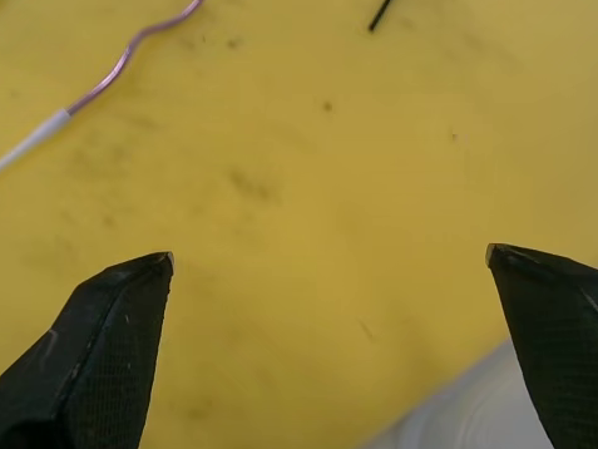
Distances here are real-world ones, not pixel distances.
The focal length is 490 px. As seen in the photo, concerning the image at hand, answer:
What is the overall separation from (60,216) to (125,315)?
105 millimetres

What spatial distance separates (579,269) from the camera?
0.080m

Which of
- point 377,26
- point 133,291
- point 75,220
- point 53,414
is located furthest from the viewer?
point 377,26

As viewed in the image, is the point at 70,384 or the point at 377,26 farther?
the point at 377,26

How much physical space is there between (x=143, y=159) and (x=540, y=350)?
0.144 metres

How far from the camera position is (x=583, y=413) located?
0.072 meters

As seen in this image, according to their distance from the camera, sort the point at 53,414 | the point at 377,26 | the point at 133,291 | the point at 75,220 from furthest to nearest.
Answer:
the point at 377,26 > the point at 75,220 > the point at 133,291 > the point at 53,414

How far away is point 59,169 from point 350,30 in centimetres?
14.0

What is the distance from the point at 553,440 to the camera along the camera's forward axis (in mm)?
81

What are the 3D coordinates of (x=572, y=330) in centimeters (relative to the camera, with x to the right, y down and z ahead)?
(4.1, 1.6, 7.5)

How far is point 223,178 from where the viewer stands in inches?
7.31

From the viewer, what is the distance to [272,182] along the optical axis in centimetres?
19.1

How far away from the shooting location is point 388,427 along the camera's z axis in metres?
0.177

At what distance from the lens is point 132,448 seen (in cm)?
7.6

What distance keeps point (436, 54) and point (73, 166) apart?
0.560 ft

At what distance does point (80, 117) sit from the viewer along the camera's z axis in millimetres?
177

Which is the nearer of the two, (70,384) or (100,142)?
(70,384)

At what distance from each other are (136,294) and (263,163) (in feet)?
0.384

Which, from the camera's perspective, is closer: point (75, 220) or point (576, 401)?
point (576, 401)

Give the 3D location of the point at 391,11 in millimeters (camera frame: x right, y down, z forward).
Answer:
(45, -103, 234)

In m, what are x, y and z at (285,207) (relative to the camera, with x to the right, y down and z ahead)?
(-0.005, -0.007, 0.189)

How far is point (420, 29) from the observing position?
0.773 feet

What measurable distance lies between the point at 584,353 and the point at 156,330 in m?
0.072
